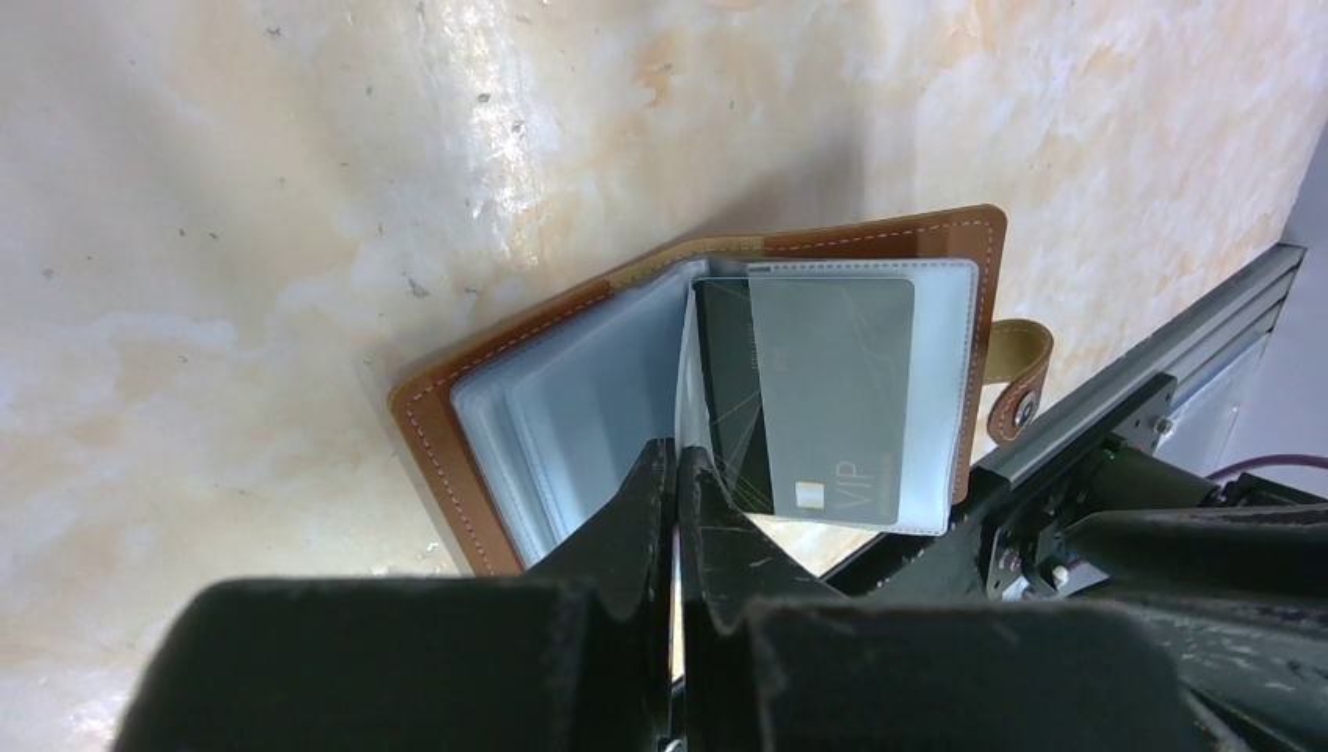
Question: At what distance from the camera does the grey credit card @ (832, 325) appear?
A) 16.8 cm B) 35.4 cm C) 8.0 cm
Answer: A) 16.8 cm

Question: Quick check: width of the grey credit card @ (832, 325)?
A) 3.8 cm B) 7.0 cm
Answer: A) 3.8 cm

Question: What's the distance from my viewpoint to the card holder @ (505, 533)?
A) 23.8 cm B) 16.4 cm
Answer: B) 16.4 cm

